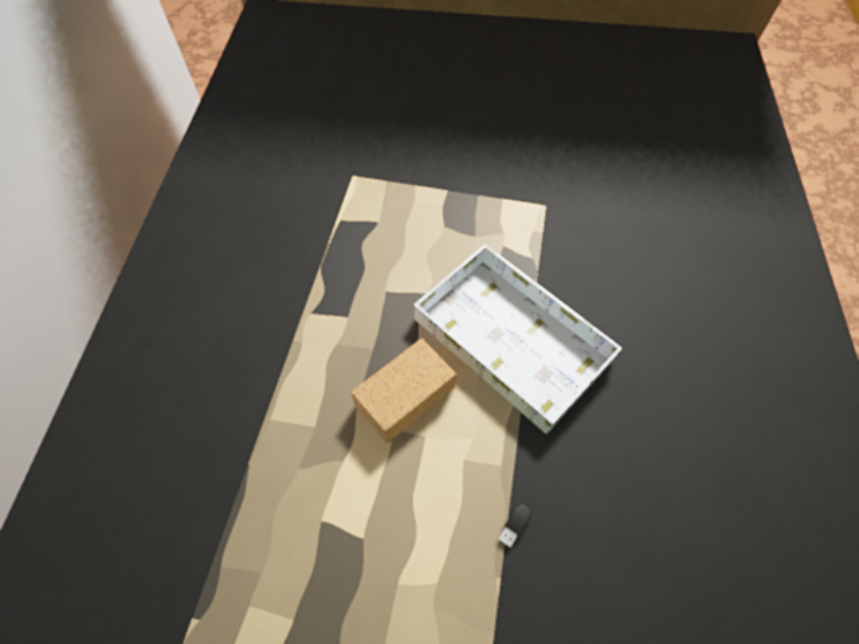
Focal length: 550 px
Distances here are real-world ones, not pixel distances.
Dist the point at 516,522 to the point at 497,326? around 203 millimetres
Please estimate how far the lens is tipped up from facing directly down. around 30 degrees
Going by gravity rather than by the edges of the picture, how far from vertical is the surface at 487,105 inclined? around 90 degrees
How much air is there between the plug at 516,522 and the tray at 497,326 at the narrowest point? around 74 millimetres
